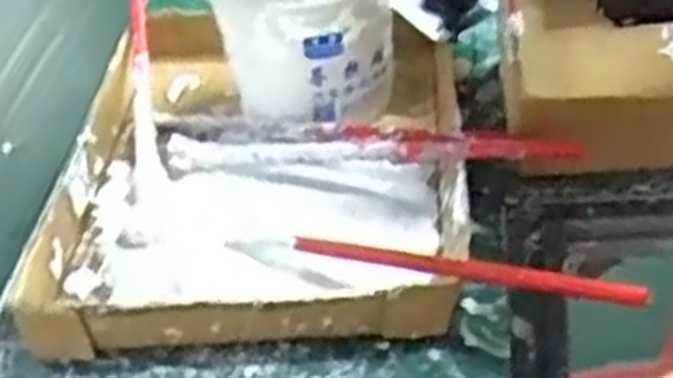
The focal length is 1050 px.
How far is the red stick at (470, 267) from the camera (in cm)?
55.1
